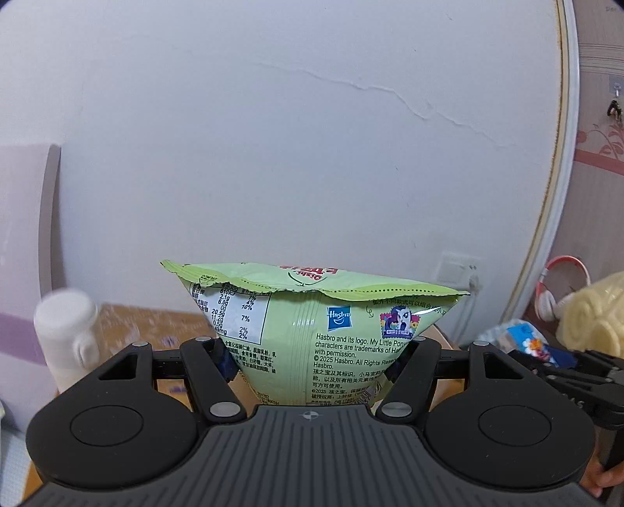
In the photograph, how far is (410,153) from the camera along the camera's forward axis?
0.505 m

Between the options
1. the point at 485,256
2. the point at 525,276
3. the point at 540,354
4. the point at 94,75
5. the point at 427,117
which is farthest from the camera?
the point at 525,276

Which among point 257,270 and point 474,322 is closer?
point 257,270

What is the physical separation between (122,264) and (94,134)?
0.233 meters

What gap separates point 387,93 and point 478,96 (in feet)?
0.803

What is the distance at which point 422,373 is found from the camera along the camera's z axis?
3.02 inches

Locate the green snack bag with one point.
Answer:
[312,327]

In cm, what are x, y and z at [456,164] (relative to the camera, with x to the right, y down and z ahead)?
(30.9, -19.6, 54.1)

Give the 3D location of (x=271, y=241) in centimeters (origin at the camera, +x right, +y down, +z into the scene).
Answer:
(-6.9, -2.5, 50.1)

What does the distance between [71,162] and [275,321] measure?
492mm

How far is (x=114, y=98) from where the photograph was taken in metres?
0.331

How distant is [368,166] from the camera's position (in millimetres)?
494

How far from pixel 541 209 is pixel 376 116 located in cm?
64.3

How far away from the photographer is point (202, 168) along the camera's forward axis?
0.421 meters

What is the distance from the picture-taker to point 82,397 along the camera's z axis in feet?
0.167

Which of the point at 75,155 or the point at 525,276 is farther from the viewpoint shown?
the point at 525,276

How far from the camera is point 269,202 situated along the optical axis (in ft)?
1.553

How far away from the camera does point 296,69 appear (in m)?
0.398
